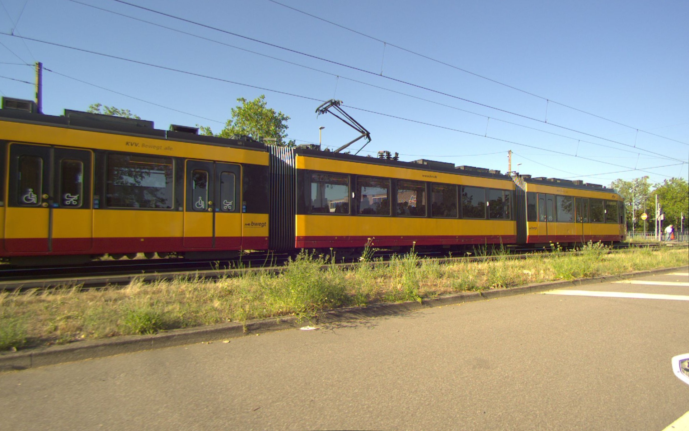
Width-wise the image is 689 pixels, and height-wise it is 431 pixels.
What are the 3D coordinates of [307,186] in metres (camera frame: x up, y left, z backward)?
(1.00, 1.29, -11.51)

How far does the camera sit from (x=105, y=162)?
8.57 meters

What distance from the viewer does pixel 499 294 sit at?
6.96 m

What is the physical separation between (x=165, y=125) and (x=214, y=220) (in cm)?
280

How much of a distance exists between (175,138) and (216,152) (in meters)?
1.06

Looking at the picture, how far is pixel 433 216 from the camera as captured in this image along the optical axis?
46.4 feet

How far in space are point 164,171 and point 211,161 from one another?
1218mm

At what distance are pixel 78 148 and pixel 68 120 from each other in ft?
2.47

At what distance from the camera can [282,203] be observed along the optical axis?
10.8 meters

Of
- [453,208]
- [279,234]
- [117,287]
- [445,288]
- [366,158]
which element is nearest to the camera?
[445,288]

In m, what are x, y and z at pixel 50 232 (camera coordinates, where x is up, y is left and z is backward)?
(-0.32, 6.70, -7.97)

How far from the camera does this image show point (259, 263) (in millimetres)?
12390

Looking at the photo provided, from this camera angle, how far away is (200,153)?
9.70 m

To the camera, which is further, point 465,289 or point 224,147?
point 224,147

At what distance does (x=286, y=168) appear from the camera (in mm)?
10977

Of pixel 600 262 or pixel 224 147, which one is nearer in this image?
pixel 224 147

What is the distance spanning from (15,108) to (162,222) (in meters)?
3.90

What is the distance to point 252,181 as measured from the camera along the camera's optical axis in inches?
506

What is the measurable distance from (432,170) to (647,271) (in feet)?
24.4

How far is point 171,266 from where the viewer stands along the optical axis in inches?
436

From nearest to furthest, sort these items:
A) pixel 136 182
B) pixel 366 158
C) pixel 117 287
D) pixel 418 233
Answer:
pixel 117 287, pixel 136 182, pixel 366 158, pixel 418 233

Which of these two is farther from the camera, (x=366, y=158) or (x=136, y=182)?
(x=366, y=158)

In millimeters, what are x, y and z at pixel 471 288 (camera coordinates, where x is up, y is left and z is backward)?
(-1296, -2379, -6772)
